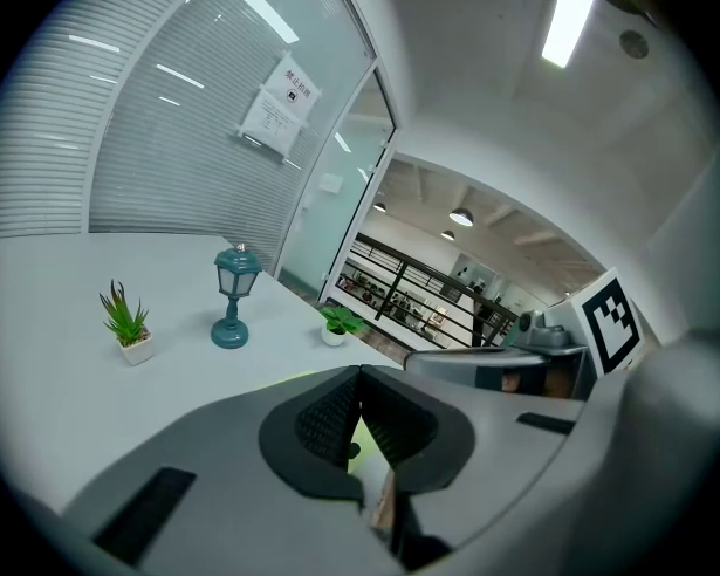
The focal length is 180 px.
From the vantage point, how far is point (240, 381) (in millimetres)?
236

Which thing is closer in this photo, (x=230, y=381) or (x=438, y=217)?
(x=230, y=381)

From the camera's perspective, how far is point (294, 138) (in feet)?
2.488

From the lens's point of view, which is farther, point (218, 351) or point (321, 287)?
point (321, 287)

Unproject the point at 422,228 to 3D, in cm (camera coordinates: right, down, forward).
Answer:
(177.3, -167.8, 472.9)

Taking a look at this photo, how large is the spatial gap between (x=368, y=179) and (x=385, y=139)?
0.533 metres

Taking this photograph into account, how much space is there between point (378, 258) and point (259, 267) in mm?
2235

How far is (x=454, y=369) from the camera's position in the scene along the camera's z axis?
0.104 metres

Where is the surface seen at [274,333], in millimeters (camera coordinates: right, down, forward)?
(-193, 104, 372)

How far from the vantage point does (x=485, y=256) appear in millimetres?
4292

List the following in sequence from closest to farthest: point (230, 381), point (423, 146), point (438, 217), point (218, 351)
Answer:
point (230, 381) → point (218, 351) → point (423, 146) → point (438, 217)

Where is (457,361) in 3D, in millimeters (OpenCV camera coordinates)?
(65, 49, 106)

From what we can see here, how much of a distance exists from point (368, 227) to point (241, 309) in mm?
5245

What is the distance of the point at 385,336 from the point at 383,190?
4.527m

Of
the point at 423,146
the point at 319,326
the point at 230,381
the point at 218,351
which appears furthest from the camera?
the point at 423,146

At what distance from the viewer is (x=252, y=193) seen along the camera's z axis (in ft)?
2.514

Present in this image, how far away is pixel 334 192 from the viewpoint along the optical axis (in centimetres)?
191.0

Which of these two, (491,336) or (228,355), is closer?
(228,355)

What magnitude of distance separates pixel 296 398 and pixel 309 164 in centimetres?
129.1

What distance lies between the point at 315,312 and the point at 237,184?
0.738 metres

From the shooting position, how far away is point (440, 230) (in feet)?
15.072

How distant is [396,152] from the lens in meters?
1.804

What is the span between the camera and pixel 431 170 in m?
1.832
